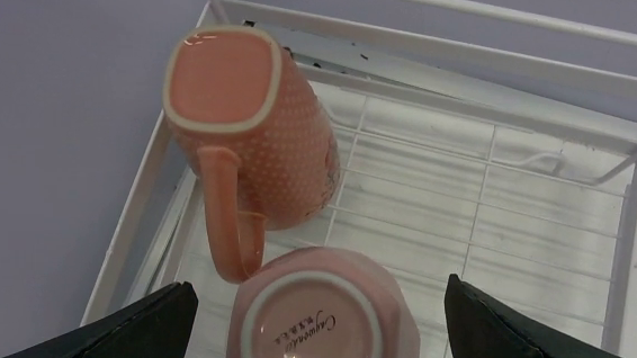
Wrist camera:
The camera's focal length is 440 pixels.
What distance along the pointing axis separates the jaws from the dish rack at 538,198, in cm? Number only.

14

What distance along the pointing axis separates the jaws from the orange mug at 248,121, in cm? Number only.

7

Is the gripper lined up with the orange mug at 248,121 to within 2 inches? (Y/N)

Y

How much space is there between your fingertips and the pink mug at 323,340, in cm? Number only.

1

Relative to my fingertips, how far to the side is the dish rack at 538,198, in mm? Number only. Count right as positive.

148

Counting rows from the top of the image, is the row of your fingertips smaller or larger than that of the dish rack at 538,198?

larger

